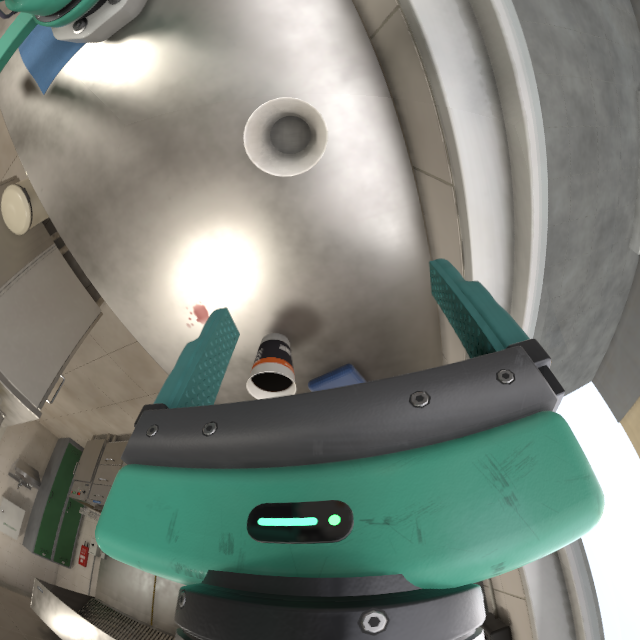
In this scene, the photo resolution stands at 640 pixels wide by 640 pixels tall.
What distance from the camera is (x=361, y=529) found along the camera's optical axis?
37mm

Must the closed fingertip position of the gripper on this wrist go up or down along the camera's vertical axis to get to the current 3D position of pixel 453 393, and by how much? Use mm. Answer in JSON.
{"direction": "down", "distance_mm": 27}

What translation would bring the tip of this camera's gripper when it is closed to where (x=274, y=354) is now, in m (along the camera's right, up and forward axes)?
(-0.080, -0.069, 0.322)

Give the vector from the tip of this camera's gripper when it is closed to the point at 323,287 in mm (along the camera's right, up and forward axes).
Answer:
(1, 43, 321)

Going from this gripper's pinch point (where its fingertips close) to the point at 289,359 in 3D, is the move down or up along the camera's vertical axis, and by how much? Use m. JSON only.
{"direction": "down", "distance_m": 0.079}

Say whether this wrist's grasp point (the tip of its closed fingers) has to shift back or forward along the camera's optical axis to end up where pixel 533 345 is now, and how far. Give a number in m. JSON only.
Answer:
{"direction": "back", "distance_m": 0.081}

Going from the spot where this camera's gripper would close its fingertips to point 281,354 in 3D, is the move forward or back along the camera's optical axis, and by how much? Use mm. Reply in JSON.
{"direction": "forward", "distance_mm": 329}

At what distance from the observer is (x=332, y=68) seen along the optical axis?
0.267 metres

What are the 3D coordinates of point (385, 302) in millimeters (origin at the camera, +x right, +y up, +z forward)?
(115, 31, 498)

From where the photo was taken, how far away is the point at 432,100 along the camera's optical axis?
0.207 m

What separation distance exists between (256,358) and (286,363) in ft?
0.180

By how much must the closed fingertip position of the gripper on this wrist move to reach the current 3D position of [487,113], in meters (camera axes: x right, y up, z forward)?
(0.153, 0.182, 0.036)

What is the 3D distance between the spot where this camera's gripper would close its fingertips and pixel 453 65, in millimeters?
240

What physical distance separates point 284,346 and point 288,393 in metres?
0.083

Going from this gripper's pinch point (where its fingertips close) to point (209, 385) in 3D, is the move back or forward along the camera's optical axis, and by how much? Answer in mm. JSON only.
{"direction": "back", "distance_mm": 31}

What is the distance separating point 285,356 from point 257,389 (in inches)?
3.11

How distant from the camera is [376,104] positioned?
299 mm

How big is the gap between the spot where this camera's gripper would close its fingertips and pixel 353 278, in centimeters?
32.2

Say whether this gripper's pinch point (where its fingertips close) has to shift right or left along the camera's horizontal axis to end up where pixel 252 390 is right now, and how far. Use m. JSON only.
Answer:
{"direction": "left", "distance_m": 0.120}

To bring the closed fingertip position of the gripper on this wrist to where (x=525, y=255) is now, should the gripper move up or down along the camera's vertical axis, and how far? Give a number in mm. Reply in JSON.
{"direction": "up", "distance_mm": 60}
